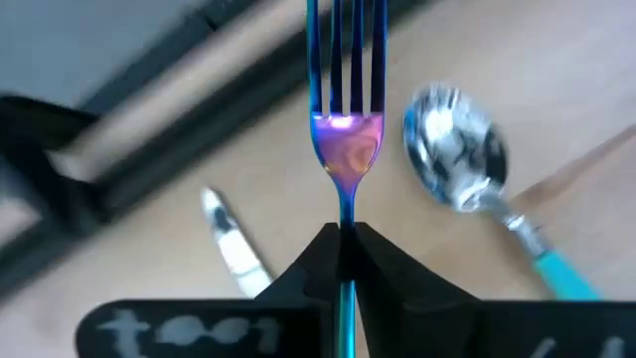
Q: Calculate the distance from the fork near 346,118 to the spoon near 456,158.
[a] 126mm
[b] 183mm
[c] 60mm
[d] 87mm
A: c
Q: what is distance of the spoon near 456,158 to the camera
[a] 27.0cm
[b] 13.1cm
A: b
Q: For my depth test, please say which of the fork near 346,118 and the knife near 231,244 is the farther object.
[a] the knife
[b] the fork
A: a
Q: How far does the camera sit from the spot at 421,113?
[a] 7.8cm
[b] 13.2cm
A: b
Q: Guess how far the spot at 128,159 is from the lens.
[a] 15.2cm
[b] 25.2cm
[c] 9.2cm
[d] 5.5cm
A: a
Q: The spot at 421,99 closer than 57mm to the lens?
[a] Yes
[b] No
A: b
